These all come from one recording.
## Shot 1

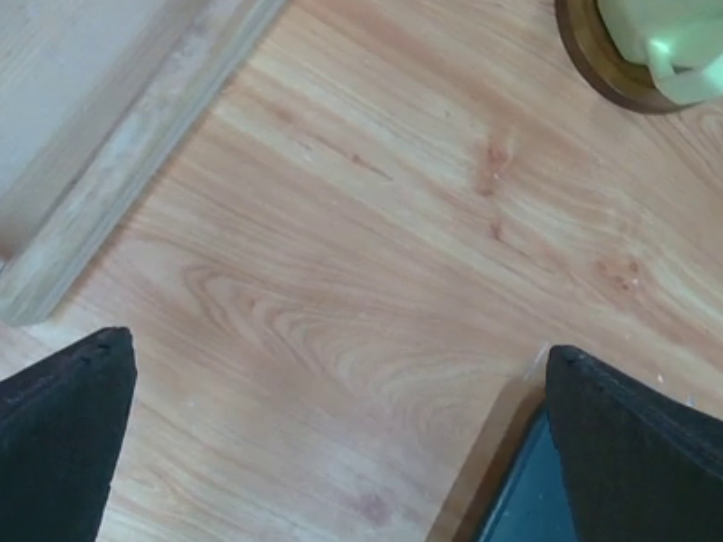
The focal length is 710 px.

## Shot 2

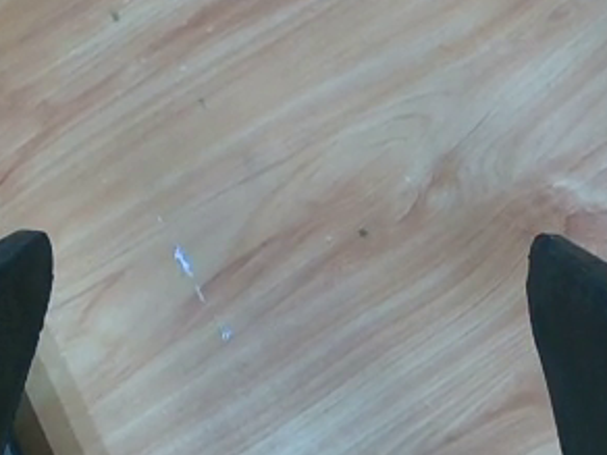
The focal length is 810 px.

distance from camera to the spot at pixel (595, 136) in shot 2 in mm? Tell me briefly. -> Estimated at 276 millimeters.
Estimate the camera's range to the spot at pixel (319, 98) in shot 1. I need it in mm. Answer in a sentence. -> The camera is 321 millimeters from the spot at pixel (319, 98) in shot 1.
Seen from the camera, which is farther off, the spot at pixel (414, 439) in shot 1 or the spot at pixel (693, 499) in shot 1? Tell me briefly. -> Farther: the spot at pixel (414, 439) in shot 1
